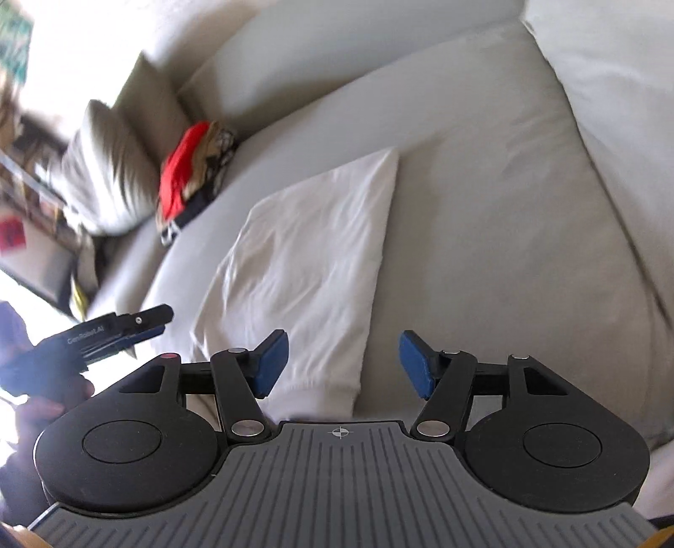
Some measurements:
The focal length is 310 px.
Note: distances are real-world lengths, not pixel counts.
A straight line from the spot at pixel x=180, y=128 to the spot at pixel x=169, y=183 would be 264 millimeters long.
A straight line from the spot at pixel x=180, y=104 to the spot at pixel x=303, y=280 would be 822 millimeters long.
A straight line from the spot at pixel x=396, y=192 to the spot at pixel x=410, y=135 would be 90 millimeters long.
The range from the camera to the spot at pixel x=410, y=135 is 335 millimeters.
